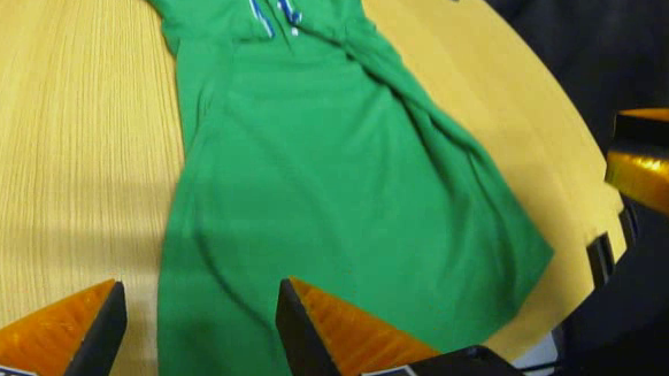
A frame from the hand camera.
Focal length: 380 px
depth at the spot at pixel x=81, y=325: 0.093 m.
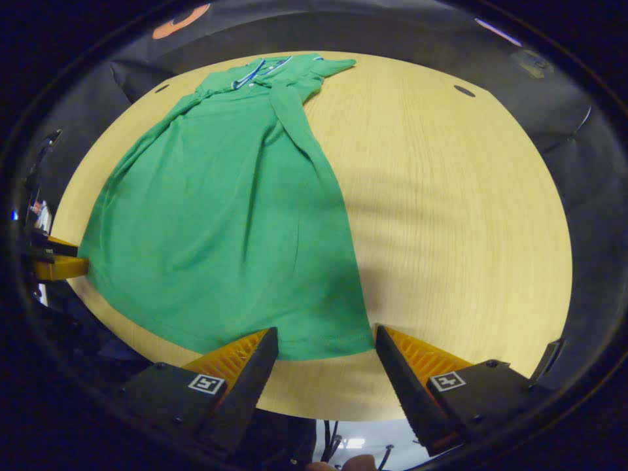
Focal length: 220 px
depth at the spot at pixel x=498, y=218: 0.153 m.
